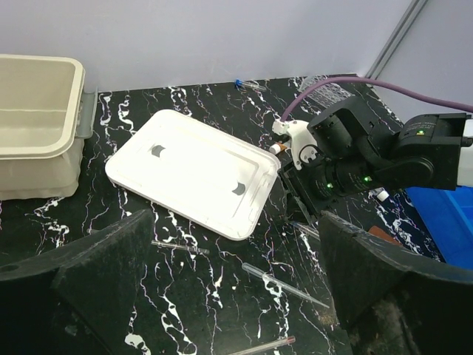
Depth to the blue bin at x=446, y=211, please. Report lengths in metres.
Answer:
approximately 0.551 m
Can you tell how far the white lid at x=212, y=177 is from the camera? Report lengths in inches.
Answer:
approximately 22.3 in
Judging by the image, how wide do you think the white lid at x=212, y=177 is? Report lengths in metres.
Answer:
approximately 0.292 m
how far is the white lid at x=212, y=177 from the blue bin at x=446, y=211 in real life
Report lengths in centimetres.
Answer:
approximately 45.7 cm
